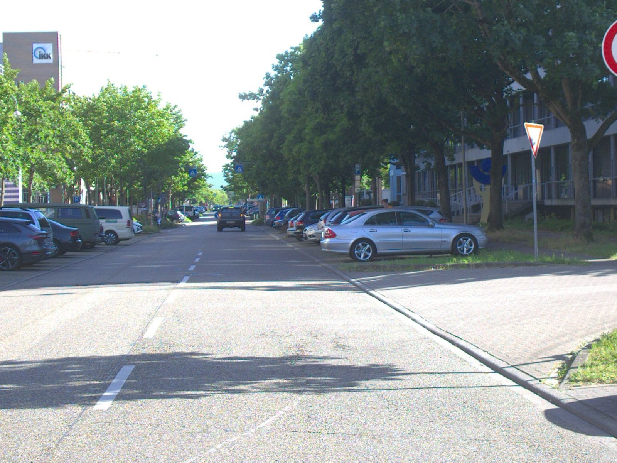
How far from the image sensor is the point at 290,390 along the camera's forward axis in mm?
11525

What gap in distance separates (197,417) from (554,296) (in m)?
11.8

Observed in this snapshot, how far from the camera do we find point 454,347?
1506 cm

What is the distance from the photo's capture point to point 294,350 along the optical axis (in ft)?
48.5

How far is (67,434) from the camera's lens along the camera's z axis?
9303mm

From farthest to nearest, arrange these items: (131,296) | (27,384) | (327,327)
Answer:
(131,296) → (327,327) → (27,384)

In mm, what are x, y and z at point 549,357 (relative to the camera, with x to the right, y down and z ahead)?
(2438, 1266, 13362)

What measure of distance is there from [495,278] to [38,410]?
1565cm

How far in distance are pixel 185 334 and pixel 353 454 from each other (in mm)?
8275

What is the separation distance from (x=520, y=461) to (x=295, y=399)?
3125 mm

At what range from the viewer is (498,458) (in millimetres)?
8393

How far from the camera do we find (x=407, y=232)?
121 ft

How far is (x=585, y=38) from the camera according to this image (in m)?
31.0

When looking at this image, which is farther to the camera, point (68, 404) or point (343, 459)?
point (68, 404)

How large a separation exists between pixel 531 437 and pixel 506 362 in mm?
4263

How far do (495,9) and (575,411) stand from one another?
3028 cm

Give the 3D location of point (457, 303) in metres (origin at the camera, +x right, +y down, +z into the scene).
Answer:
(2.34, 1.13, 20.79)

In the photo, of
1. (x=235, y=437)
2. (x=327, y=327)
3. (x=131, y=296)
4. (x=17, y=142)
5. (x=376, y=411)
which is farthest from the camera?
(x=17, y=142)

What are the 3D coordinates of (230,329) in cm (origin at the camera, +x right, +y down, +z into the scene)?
(-102, 127, 1727)

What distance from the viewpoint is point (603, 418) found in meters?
9.68

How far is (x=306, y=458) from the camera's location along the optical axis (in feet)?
27.6

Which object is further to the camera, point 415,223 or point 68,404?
point 415,223

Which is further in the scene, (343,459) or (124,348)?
(124,348)
